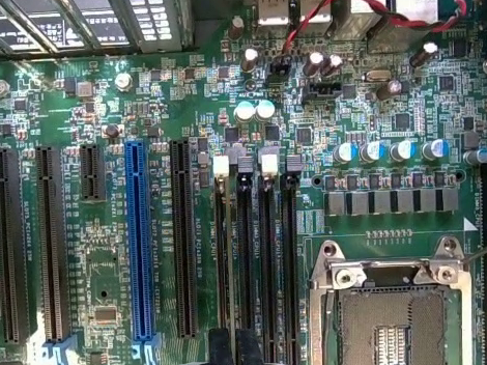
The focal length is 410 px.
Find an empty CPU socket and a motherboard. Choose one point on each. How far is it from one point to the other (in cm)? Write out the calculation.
Empty CPU socket: at (393, 337), depth ~ 19.2 cm
Motherboard: at (97, 244), depth ~ 19.6 cm
Offset across the image ~ 14.8 cm
Depth offset = 19.6 - 19.2 = 0.4 cm
Distance = sqrt(offset across the image**2 + depth offset**2) = sqrt(14.8**2 + 0.4**2) = 14.8 cm
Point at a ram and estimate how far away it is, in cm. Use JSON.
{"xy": [231, 254], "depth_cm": 19.0}
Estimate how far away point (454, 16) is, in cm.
17.6
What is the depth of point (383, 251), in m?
0.192
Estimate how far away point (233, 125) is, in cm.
19.2
